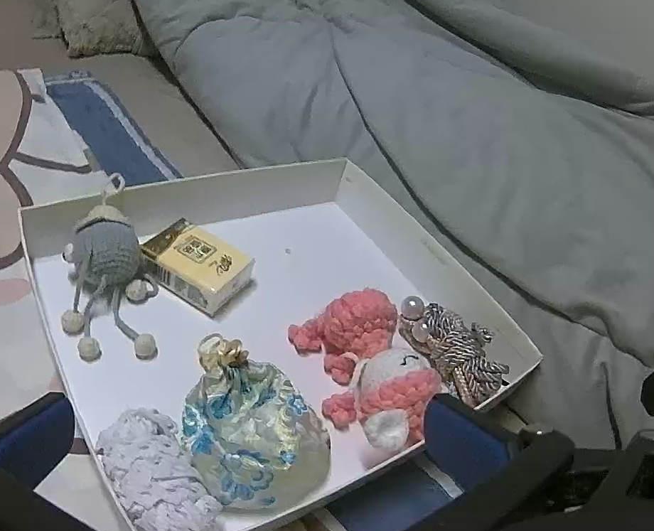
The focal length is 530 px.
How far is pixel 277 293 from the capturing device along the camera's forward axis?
41.8 cm

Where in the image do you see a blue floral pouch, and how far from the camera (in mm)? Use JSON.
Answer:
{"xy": [254, 431], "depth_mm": 291}

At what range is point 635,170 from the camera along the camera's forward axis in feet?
1.698

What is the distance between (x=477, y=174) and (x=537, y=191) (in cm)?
5.7

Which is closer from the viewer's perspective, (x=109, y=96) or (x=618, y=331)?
(x=618, y=331)

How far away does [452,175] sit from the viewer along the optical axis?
46.8 cm

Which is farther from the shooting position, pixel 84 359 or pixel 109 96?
pixel 109 96

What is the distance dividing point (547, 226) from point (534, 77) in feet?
1.281

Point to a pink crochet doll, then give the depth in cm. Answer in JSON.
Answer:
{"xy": [368, 347], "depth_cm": 35.2}

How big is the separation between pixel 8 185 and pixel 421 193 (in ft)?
1.251

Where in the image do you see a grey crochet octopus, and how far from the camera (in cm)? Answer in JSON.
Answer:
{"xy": [106, 254], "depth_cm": 33.9}

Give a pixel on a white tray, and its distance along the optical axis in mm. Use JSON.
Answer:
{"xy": [436, 247], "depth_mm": 452}

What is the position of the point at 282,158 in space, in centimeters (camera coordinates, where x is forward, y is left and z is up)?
(55.8, 4.6, 11.5)

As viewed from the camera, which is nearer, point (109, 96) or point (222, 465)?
point (222, 465)

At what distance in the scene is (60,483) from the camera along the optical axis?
0.253 m

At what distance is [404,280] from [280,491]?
253 mm

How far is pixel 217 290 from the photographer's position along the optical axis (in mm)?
366

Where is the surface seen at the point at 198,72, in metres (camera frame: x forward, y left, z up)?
(0.632, 0.158, 0.249)

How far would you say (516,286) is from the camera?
42.0cm

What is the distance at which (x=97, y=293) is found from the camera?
341 millimetres

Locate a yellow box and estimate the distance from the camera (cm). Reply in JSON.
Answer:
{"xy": [199, 264], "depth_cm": 37.7}

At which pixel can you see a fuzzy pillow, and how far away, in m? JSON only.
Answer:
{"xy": [87, 5], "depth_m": 0.706}

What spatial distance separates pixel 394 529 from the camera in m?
0.298
